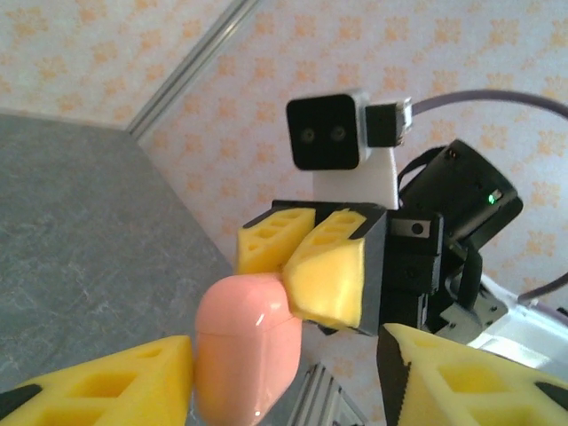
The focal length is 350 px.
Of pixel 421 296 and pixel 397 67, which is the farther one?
pixel 397 67

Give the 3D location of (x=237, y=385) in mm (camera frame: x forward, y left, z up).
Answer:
(97, 12, -48)

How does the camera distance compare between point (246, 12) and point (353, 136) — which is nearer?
point (353, 136)

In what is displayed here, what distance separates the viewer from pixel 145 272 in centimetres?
58.3

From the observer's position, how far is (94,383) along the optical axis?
0.228 ft

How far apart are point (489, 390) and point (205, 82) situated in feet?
2.808

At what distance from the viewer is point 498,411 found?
0.058 m

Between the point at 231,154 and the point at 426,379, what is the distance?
793 mm

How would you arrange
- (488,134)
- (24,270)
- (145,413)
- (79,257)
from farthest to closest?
1. (488,134)
2. (79,257)
3. (24,270)
4. (145,413)

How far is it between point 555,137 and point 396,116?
653mm

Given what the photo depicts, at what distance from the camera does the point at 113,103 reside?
0.758 meters

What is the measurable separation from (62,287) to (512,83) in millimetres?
818

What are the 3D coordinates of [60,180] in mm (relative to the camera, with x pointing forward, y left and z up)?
(573, 362, 55)

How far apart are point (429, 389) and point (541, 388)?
0.020 metres

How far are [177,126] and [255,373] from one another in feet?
2.753

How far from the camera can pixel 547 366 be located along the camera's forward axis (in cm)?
34.0

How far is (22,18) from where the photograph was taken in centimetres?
49.1

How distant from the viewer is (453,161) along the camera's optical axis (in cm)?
23.7

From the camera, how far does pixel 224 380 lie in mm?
97

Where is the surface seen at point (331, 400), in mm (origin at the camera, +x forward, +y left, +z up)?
(749, -112, -404)

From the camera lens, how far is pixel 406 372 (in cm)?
7.4

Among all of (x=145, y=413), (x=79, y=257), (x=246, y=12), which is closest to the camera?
(x=145, y=413)

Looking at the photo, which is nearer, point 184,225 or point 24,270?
point 24,270
